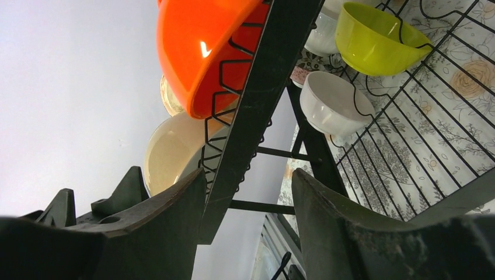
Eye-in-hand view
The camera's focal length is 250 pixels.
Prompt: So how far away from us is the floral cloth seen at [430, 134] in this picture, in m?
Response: 0.287 m

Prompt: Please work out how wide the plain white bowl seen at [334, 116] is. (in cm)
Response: 10.0 cm

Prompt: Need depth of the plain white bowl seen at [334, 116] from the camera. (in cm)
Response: 32.9 cm

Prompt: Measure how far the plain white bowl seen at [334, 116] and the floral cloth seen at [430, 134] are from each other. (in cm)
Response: 10.9 cm

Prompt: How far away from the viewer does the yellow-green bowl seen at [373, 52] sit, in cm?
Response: 27.8 cm

